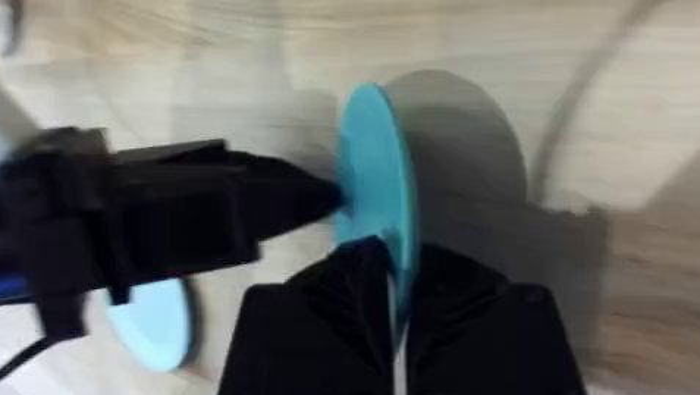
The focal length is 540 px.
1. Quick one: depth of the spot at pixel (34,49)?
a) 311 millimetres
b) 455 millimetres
b
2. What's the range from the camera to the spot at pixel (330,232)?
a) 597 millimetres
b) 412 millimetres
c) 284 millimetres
c
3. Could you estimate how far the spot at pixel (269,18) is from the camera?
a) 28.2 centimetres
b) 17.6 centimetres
a
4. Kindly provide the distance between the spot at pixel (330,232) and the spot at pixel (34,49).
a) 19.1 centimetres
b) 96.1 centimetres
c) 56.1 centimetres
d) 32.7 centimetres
d
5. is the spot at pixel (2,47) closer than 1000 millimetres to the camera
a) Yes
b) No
a
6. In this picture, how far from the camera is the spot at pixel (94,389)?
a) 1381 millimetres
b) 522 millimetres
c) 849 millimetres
b
